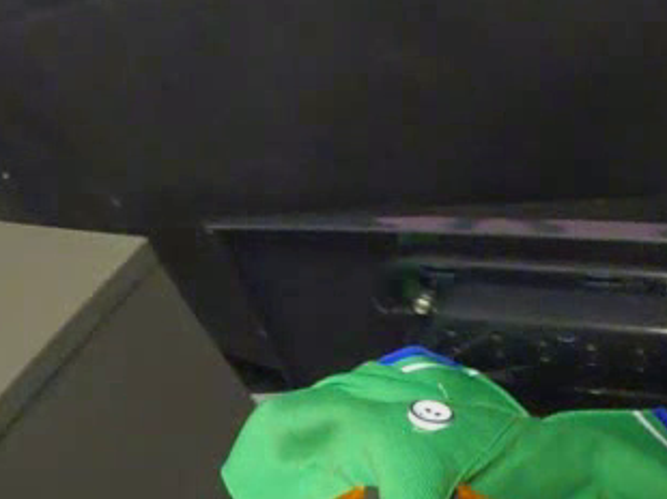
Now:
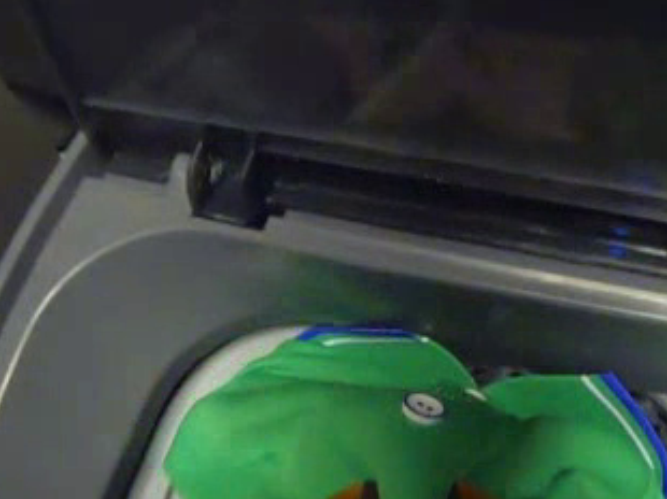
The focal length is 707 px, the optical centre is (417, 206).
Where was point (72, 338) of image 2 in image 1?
out of view
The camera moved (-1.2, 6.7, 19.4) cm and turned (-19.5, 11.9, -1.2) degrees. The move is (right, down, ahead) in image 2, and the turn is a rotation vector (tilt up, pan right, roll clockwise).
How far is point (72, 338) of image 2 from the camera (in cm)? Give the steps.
Match in image 1: out of view, so can't triangulate
Estimated depth ≈ 21.9 cm
